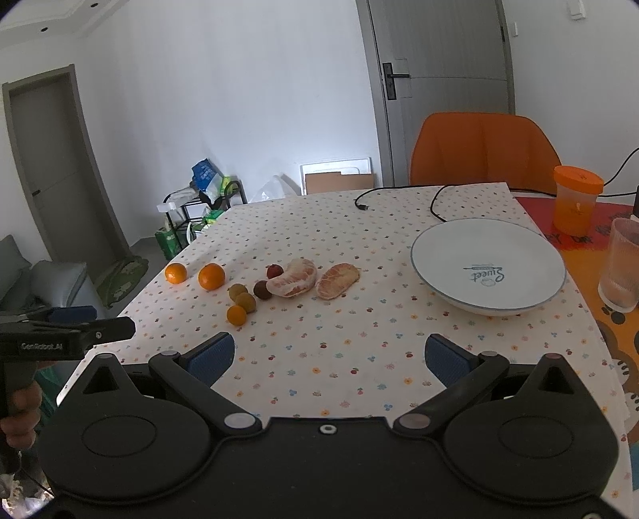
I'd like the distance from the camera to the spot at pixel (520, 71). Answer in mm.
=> The spot at pixel (520, 71) sits about 1142 mm away.
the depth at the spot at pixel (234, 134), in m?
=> The camera is 1.867 m from the spot at pixel (234, 134).
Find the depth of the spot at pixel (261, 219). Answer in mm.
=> It's roughly 650 mm from the lens.
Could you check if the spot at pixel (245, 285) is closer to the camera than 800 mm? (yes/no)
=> yes
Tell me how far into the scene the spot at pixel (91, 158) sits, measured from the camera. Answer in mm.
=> I'd estimate 1898 mm.
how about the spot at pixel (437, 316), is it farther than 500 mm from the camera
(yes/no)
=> no
